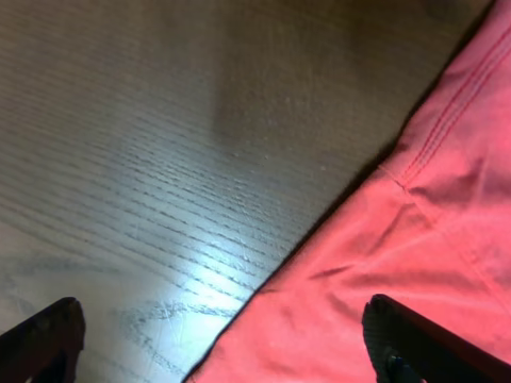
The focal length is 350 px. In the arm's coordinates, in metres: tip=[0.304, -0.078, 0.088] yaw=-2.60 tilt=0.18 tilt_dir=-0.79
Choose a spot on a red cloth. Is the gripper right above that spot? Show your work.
Red cloth: at (442, 237)
Going straight down, the gripper lands at: (230, 203)
Offset right in the picture ≈ 0.115 m
Offset up in the picture ≈ -0.017 m
Picture right, in the arm's axes = (cos(yaw), sin(yaw)) = (cos(-2.60), sin(-2.60)) = (-0.857, -0.516)
Picture up, in the arm's axes = (-sin(yaw), cos(yaw)) = (0.516, -0.857)
Move = offset right × picture right + offset up × picture up = 0.115 × (-0.857, -0.516) + (-0.017) × (0.516, -0.857) = (-0.107, -0.045) m
Goal = tip + move = (0.304, -0.078) + (-0.107, -0.045) = (0.197, -0.123) m
Length of the move = √((-0.107)² + (-0.045)²) = 0.116 m
Lined up (within 0.02 m)? 0.116 ≥ 0.02, so no
